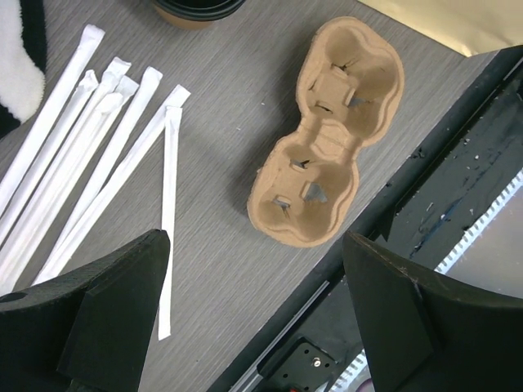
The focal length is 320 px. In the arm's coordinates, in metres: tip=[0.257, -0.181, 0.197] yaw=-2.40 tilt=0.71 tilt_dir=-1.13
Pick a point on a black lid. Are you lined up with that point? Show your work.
Black lid: pixel (206, 14)
Spot straight below the gripper: (211, 179)
Error right in the picture ≈ -0.010 m
Error up in the picture ≈ 0.122 m
Picture right, in the arm's axes = (cos(yaw), sin(yaw)) = (cos(-2.40), sin(-2.40)) = (-0.737, -0.675)
Picture up, in the arm's axes = (-sin(yaw), cos(yaw)) = (0.675, -0.737)
Move = error right * picture right + error up * picture up = -0.010 * (-0.737, -0.675) + 0.122 * (0.675, -0.737) = (0.090, -0.083) m
Target = tip + move = (0.257, -0.181) + (0.090, -0.083) = (0.347, -0.264) m
Length of the move = sqrt(0.090^2 + (-0.083)^2) = 0.122 m
Lined up (within 0.02 m)? 0.122 >= 0.02, so no
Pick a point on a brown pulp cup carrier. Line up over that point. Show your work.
Brown pulp cup carrier: pixel (351, 81)
Spot straight below the gripper: (211, 179)
Error right in the picture ≈ 0.147 m
Error up in the picture ≈ 0.100 m
Picture right, in the arm's axes = (cos(yaw), sin(yaw)) = (cos(-2.40), sin(-2.40)) = (-0.737, -0.675)
Picture up, in the arm's axes = (-sin(yaw), cos(yaw)) = (0.675, -0.737)
Move = error right * picture right + error up * picture up = 0.147 * (-0.737, -0.675) + 0.100 * (0.675, -0.737) = (-0.041, -0.173) m
Target = tip + move = (0.257, -0.181) + (-0.041, -0.173) = (0.216, -0.354) m
Length of the move = sqrt((-0.041)^2 + (-0.173)^2) = 0.178 m
Already lined up (within 0.02 m)? 0.178 >= 0.02, so no
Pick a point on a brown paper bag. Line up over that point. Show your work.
Brown paper bag: pixel (472, 28)
Spot straight below the gripper: (211, 179)
Error right in the picture ≈ 0.252 m
Error up in the picture ≈ 0.148 m
Picture right, in the arm's axes = (cos(yaw), sin(yaw)) = (cos(-2.40), sin(-2.40)) = (-0.737, -0.675)
Picture up, in the arm's axes = (-sin(yaw), cos(yaw)) = (0.675, -0.737)
Move = error right * picture right + error up * picture up = 0.252 * (-0.737, -0.675) + 0.148 * (0.675, -0.737) = (-0.086, -0.279) m
Target = tip + move = (0.257, -0.181) + (-0.086, -0.279) = (0.171, -0.460) m
Length of the move = sqrt((-0.086)^2 + (-0.279)^2) = 0.292 m
Already lined up (within 0.02 m)? 0.292 >= 0.02, so no
